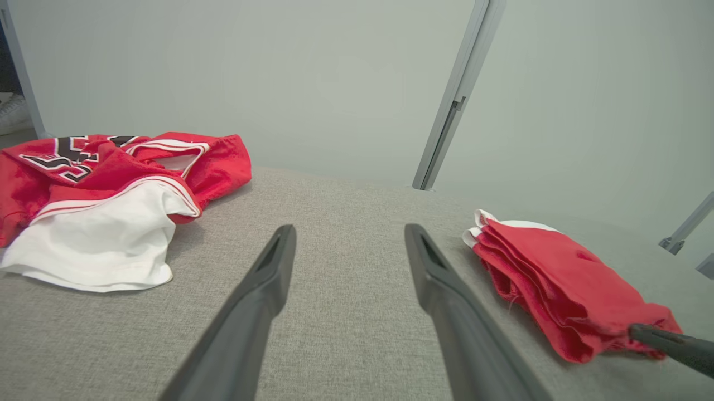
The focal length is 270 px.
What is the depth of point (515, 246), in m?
0.260
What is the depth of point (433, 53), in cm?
62.2
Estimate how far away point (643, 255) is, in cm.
44.4
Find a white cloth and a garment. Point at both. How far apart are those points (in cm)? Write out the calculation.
White cloth: pixel (90, 248), depth: about 20.7 cm
Garment: pixel (551, 277), depth: about 23.2 cm
Offset in the image plane: about 38.0 cm
Depth offset = 23.2 - 20.7 = 2.5 cm
Total distance = sqrt(offset in the image plane^2 + depth offset^2) = sqrt(38.0^2 + 2.5^2) = 38.1 cm
